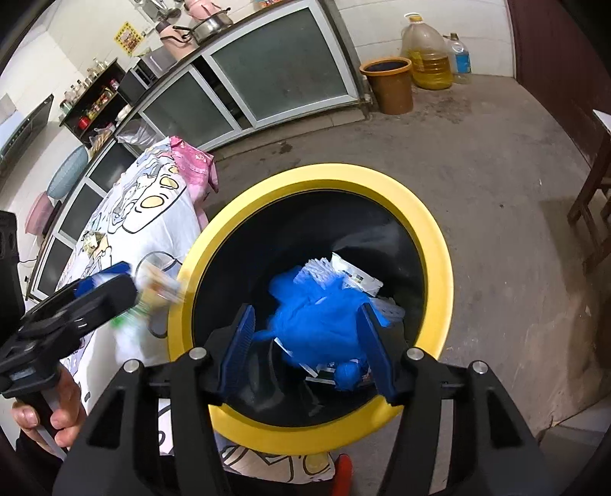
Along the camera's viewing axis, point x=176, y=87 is 0.987 m out.
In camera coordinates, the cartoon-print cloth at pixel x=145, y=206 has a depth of 0.348 m.
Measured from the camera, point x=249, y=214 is 0.279 m away.
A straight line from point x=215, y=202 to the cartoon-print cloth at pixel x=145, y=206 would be 0.960 m long.
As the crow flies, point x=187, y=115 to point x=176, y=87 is 0.228 m.
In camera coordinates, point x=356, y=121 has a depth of 1.100 m.
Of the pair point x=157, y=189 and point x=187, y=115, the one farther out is point x=187, y=115.
